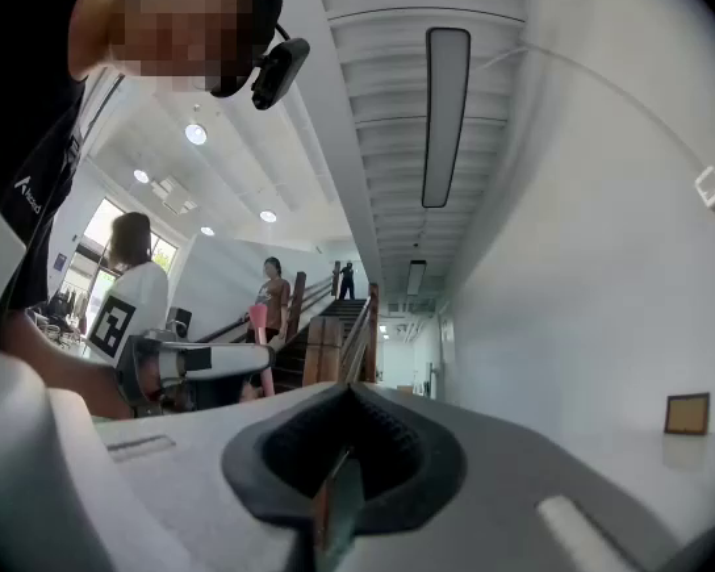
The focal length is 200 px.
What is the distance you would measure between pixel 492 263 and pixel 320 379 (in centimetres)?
229.0

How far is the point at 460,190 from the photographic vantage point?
2.189 m

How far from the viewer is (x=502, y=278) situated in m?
1.863

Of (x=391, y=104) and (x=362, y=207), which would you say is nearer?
(x=391, y=104)

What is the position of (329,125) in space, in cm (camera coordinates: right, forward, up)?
(-21.8, 131.7, 128.9)

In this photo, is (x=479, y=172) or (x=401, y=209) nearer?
(x=479, y=172)

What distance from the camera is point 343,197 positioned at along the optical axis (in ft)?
7.031

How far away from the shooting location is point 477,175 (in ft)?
6.349

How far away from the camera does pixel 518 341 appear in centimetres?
149.1

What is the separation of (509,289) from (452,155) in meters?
1.379

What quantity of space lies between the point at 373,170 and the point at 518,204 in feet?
4.923

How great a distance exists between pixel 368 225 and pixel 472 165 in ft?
4.892

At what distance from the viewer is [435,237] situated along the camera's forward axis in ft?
10.745

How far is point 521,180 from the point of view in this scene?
4.251ft

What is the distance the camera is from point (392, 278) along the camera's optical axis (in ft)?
16.487

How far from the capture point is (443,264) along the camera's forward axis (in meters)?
4.180

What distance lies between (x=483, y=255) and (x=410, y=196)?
126.4 cm

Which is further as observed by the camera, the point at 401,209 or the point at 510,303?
the point at 401,209

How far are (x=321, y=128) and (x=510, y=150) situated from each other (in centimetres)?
170.1

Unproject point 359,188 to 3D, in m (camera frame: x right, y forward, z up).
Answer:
(0.026, 2.031, 1.066)

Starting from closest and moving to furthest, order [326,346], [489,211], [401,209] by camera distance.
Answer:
[326,346]
[489,211]
[401,209]

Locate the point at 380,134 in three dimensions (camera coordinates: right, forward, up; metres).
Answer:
(0.226, 1.590, 1.425)

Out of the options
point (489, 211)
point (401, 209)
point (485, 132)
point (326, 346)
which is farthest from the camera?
point (401, 209)
